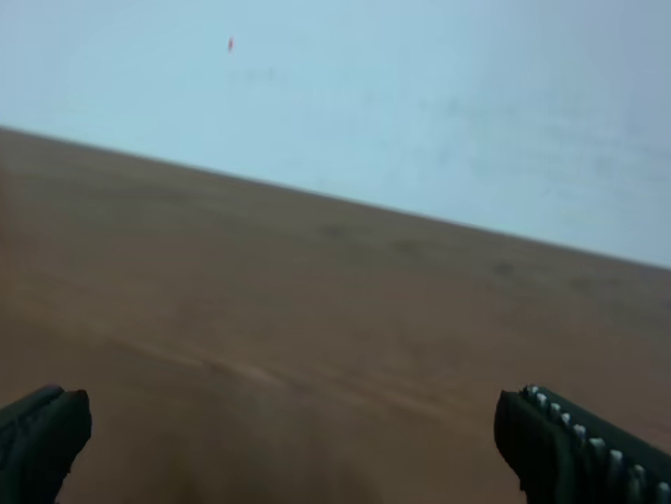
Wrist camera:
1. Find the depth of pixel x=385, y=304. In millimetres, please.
431 mm
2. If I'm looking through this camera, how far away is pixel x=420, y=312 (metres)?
0.432 m
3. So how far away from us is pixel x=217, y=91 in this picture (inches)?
22.6 in
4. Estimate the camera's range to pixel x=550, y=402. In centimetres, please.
8.9 cm
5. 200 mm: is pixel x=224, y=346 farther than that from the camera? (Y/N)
Y
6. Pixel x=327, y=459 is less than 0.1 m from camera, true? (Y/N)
N
